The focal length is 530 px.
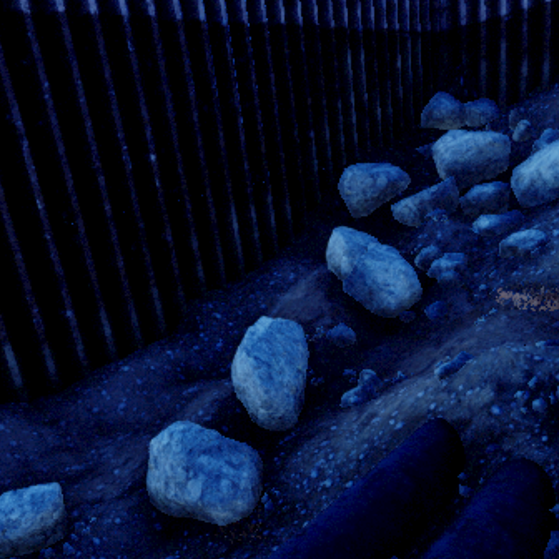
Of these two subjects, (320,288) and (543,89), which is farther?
(543,89)

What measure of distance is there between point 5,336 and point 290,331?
155 inches

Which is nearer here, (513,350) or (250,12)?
(513,350)

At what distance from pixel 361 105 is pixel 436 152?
7.00 feet

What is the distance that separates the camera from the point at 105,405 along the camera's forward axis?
7.45 meters

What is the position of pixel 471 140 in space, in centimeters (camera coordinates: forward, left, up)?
(1136, -387, 274)

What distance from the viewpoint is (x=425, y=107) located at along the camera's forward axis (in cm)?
1448

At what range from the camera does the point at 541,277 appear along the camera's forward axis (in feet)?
25.6

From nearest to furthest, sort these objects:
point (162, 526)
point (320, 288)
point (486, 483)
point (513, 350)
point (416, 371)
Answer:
point (486, 483) → point (513, 350) → point (162, 526) → point (416, 371) → point (320, 288)

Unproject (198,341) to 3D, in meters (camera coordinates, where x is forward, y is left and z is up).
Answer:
(8.77, 1.37, -1.08)

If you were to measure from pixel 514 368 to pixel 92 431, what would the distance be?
539 cm

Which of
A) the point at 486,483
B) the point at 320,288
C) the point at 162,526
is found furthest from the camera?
the point at 320,288

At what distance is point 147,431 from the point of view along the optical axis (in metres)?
7.08

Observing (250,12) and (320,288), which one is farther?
(250,12)

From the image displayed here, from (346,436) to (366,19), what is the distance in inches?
401

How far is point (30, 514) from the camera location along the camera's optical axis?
5042 mm

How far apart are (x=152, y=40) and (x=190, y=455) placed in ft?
21.3

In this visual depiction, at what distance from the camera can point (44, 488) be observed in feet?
17.3

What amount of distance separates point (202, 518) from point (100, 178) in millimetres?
5212

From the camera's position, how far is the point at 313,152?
11556 mm

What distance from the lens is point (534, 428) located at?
448 cm

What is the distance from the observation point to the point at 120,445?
6.86 m

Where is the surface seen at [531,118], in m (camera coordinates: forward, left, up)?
(12.69, -5.63, 3.52)
